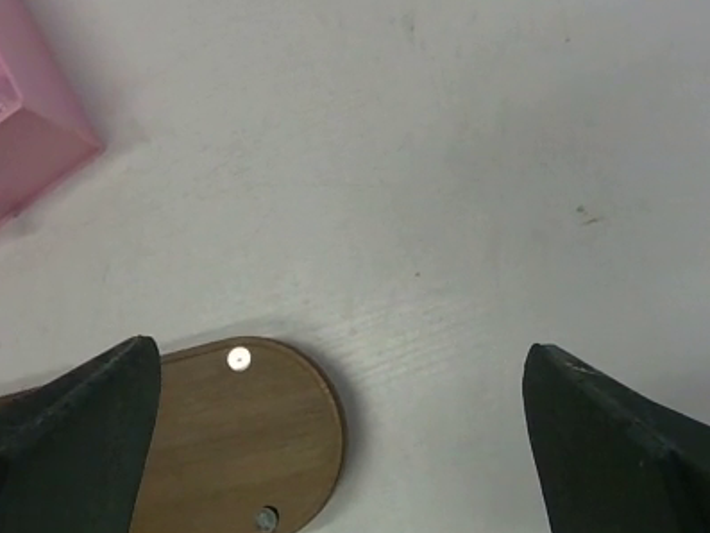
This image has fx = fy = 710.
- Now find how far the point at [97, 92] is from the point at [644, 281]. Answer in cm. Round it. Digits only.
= 32
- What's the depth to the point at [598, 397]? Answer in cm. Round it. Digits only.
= 11
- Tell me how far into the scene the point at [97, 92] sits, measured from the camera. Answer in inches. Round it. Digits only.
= 16
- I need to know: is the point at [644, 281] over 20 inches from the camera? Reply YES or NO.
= NO
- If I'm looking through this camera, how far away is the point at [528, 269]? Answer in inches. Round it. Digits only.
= 14
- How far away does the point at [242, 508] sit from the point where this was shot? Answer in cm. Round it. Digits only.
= 34
